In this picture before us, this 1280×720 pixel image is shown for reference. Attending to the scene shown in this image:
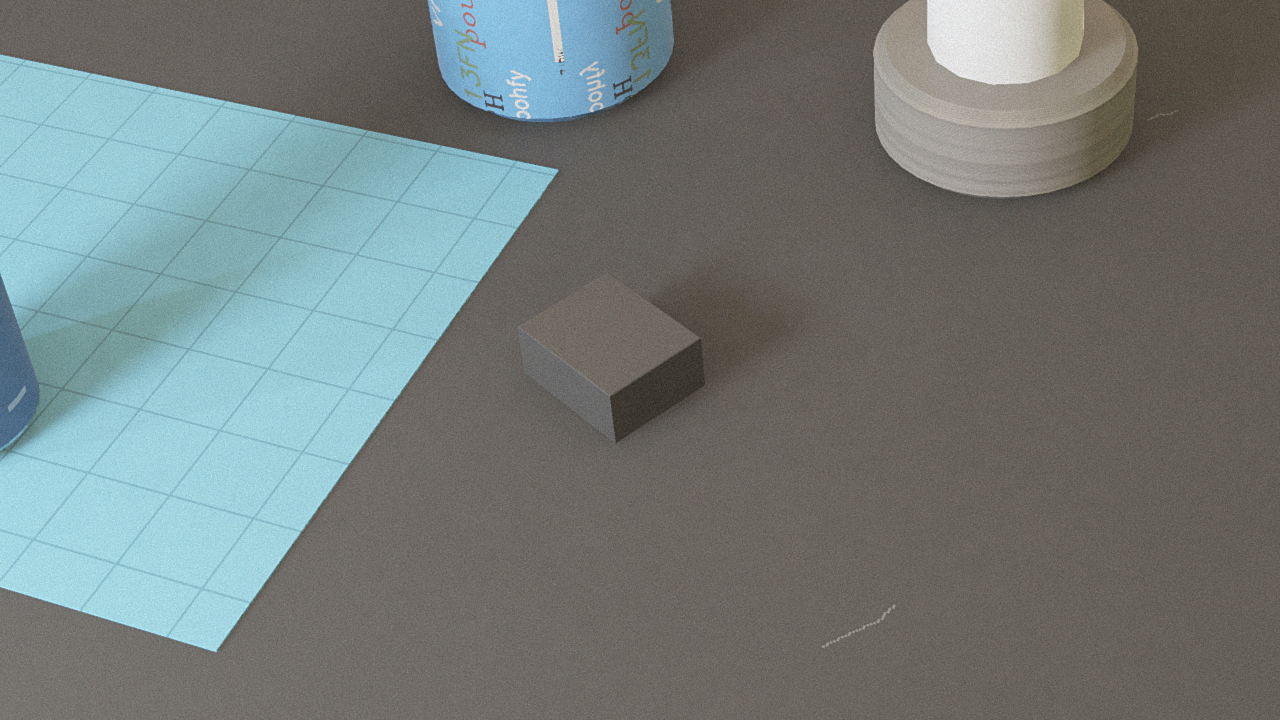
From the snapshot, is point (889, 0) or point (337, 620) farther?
point (889, 0)

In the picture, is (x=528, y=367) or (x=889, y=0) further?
(x=889, y=0)

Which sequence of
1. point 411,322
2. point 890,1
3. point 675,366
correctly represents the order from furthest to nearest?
point 890,1
point 411,322
point 675,366

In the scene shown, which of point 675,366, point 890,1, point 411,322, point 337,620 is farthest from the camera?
point 890,1

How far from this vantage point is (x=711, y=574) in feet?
2.124

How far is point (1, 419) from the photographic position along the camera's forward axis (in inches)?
27.39

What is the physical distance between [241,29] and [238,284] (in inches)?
5.76

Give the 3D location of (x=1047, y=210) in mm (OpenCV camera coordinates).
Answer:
(129, -47, 750)

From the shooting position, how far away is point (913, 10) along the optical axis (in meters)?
0.776

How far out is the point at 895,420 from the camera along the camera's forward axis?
0.686 m

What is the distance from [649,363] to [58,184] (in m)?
0.240

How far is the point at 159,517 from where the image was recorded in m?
0.680

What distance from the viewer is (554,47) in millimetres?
778

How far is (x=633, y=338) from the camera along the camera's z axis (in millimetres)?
692

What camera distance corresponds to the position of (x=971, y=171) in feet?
2.448

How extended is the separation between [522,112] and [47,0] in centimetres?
21.1

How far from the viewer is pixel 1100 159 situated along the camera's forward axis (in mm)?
752

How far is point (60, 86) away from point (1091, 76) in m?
0.363

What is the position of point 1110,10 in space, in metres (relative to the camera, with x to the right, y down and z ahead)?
(0.152, -0.113, 0.767)

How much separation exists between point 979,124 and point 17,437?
0.307 m

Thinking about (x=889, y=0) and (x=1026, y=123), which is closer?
(x=1026, y=123)

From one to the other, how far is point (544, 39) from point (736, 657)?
24.4 centimetres

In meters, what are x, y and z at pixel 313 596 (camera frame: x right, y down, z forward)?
(-0.090, 0.065, 0.654)
